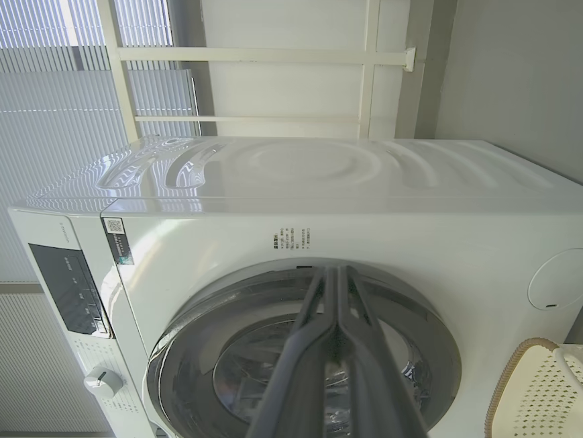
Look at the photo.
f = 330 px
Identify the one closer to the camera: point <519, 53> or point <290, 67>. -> Point <519, 53>.
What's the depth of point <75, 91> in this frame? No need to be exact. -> 46 in.
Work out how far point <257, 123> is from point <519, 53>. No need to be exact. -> 30 in.
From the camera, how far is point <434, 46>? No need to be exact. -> 36 in.
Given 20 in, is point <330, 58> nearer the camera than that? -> No.
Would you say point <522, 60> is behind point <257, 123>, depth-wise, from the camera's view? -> No.
